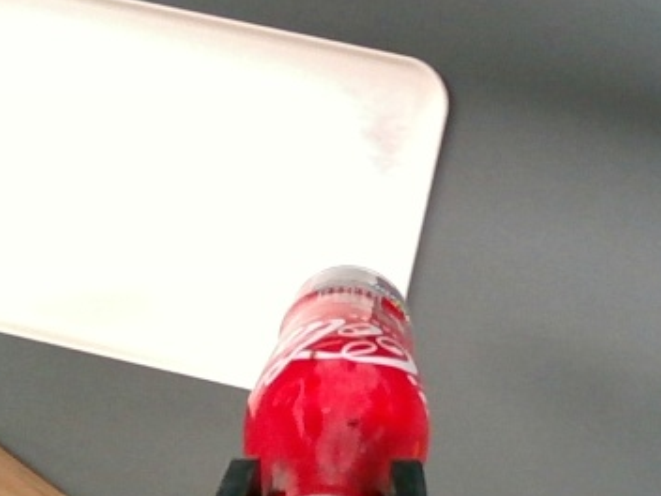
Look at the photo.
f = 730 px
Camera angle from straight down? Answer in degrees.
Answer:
7
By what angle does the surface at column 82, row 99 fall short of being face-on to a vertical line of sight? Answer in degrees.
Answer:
0
